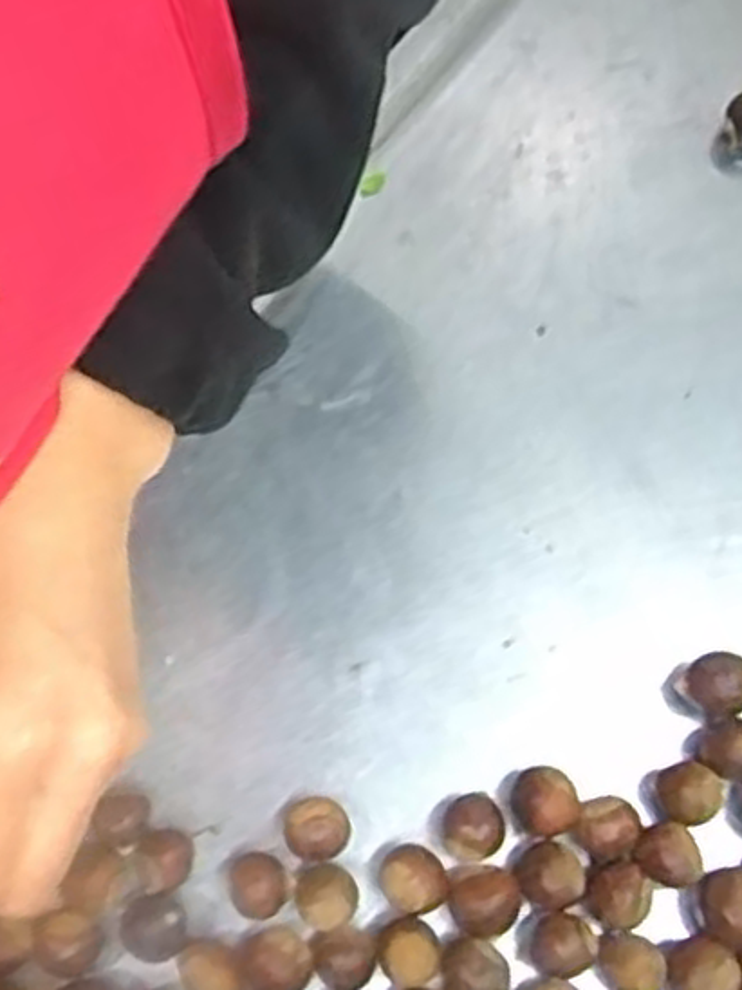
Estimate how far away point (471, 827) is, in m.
0.397
